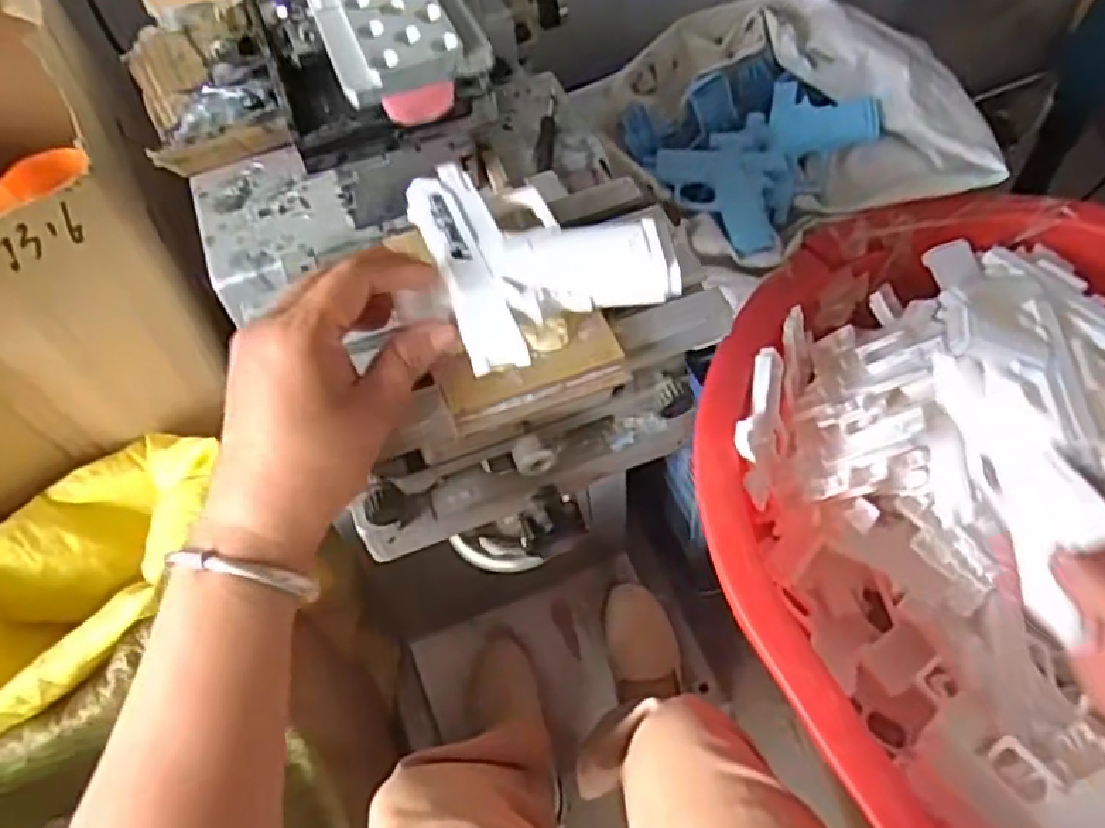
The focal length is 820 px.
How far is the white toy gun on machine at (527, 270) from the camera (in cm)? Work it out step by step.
Endpoints: (445, 307), (654, 218)
True size ≈ 10.9 cm
Size in pixels = sqrt((654 - 445)^2 + (307 - 218)^2) = 227 px
Distance = focal length * true size / size in pixels = 820 * 10.9 / 227 = 39.4 cm
